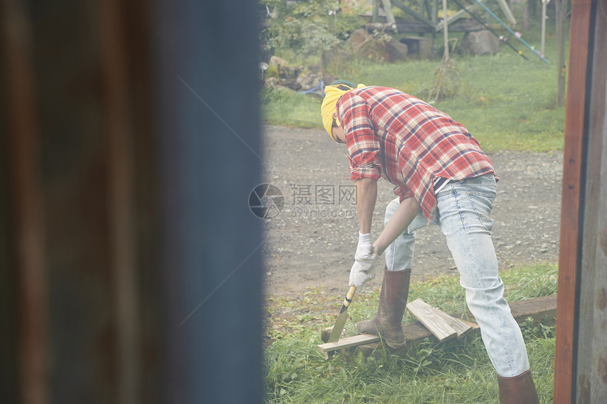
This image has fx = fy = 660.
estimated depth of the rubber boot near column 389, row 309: 3.09 m.
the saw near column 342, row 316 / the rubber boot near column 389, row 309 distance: 0.22 m.
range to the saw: 3.07 m.
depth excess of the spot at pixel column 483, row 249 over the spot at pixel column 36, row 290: 1.12 m.
